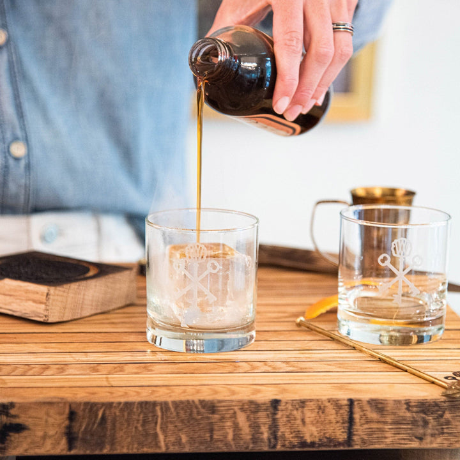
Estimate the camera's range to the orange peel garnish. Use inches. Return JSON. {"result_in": 31.5}
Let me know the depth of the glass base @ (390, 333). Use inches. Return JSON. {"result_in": 28.8}
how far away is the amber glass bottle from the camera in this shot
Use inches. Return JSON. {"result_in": 29.8}
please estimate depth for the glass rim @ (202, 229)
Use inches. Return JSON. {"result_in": 29.0}
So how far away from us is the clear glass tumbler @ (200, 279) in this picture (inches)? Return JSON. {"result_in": 27.5}
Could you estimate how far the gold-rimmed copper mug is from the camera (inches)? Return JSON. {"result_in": 33.3}
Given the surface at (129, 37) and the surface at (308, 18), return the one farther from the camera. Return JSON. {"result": "surface at (129, 37)"}
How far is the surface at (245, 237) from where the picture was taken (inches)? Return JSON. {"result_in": 28.0}
